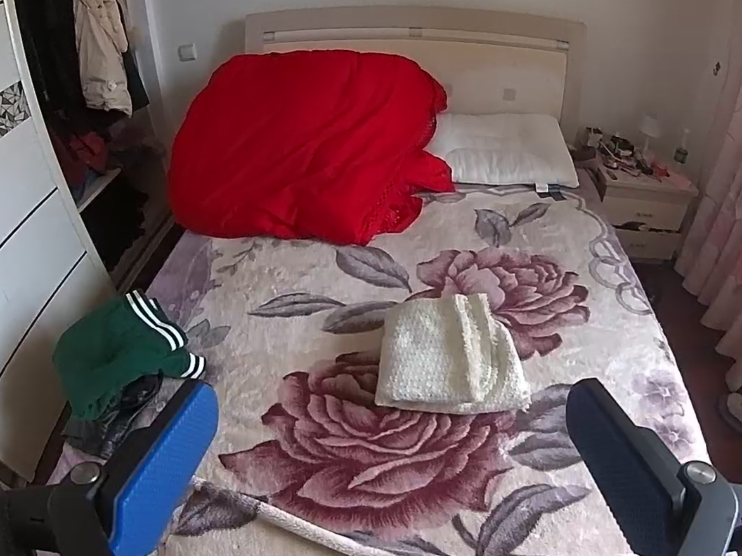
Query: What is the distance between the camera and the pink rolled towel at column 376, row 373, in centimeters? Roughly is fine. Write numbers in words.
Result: pink rolled towel not visible
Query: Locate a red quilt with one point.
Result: column 301, row 147
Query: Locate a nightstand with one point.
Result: column 644, row 200
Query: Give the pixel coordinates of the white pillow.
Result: column 504, row 147
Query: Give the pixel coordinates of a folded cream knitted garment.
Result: column 452, row 357
